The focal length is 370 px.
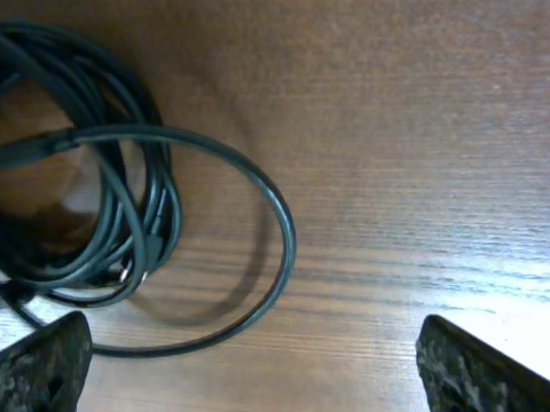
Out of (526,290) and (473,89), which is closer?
(473,89)

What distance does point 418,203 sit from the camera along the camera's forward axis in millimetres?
169

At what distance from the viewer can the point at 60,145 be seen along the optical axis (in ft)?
0.493

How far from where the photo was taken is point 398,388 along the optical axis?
19.7 centimetres

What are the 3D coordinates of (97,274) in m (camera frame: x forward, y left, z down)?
(0.181, 0.089, 0.034)

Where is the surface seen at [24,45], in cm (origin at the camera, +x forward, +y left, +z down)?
(14.6, 10.3, -6.6)

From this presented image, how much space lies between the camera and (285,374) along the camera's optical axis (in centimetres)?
20.3

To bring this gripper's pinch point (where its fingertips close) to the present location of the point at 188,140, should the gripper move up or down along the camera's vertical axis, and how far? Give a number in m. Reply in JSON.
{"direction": "up", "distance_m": 0.062}

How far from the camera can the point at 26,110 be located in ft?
0.578

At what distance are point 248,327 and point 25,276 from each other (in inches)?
4.59

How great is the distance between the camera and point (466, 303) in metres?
0.180

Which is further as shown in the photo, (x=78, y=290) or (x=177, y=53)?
(x=78, y=290)

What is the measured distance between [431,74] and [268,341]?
0.489ft

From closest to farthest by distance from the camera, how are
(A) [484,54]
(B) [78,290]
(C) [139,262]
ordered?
(A) [484,54] → (C) [139,262] → (B) [78,290]

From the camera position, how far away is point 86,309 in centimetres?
20.6

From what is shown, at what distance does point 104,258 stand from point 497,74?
7.40 inches

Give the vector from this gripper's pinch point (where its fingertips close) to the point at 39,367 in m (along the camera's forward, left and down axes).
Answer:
(-0.025, 0.040, -0.003)

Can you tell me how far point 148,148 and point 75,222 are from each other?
0.070 m

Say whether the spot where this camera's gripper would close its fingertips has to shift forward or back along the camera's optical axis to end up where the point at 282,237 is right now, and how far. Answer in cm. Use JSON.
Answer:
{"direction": "forward", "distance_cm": 8.6}

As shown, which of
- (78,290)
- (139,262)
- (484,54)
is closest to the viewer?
(484,54)

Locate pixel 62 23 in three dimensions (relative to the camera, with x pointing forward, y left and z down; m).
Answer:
(0.163, 0.098, -0.084)

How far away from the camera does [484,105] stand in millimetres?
156

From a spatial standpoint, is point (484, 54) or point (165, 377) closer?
point (484, 54)

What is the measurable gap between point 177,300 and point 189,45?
0.128 m

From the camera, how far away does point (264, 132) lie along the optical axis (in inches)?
6.61

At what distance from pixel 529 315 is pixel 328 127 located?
0.128m

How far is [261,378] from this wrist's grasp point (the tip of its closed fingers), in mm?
127
